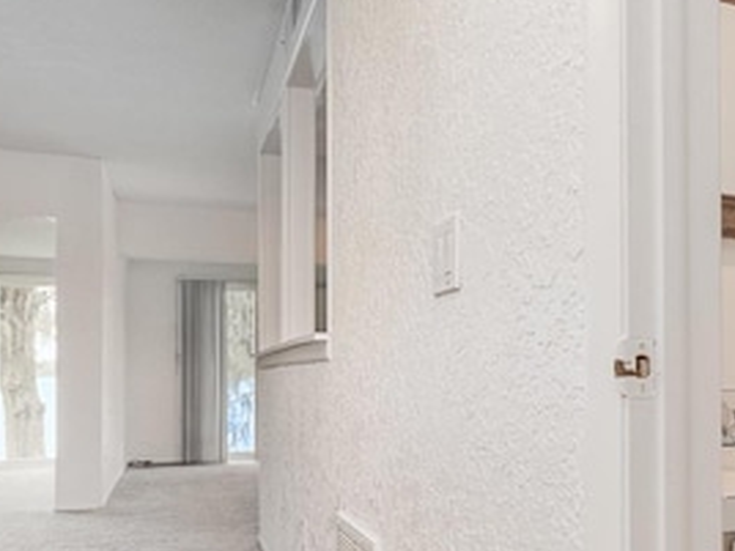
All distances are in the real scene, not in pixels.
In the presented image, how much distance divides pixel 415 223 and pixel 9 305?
858 centimetres

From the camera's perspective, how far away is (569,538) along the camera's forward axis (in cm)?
91

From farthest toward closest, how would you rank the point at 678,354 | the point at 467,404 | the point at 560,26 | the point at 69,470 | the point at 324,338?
the point at 69,470, the point at 324,338, the point at 467,404, the point at 560,26, the point at 678,354

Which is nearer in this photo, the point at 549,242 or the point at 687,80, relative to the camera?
the point at 687,80

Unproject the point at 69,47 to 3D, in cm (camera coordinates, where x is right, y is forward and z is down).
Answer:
(-132, 428, -104)

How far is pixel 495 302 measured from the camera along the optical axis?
116 centimetres

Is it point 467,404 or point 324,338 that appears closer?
point 467,404

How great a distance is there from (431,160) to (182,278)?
25.4 feet

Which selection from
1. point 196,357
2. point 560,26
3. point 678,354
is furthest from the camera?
point 196,357

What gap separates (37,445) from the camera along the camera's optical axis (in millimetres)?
9404

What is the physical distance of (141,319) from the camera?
352 inches

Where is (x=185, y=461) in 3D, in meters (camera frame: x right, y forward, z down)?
(-1.78, 8.81, 1.92)

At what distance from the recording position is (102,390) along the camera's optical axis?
617 centimetres

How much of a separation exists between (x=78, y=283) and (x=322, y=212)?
3.27m

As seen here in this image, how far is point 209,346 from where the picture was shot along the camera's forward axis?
8.87 metres

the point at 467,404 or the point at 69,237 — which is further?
the point at 69,237

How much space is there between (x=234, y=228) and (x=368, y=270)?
6.48 m

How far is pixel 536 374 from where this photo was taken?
1019 mm

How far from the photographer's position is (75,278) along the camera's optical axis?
6.09 m

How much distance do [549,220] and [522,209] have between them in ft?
0.29

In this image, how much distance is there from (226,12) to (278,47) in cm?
28

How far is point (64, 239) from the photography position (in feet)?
20.3

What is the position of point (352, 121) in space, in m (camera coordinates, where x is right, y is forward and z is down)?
(-0.02, 2.16, -0.38)
